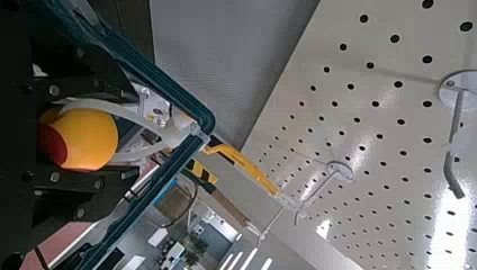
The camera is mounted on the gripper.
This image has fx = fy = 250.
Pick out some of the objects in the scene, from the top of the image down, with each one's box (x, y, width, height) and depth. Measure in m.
1. white perforated pegboard: [243, 0, 234, 270]; 0.238 m
2. teal plastic basket: [27, 0, 188, 270]; 0.152 m
3. metal pegboard hook: [439, 71, 38, 128]; 0.186 m
4. yellow plastic tool: [202, 144, 78, 53]; 0.309 m
5. metal pegboard hook: [294, 161, 60, 66]; 0.330 m
6. green potted plant: [194, 238, 15, 17]; 3.370 m

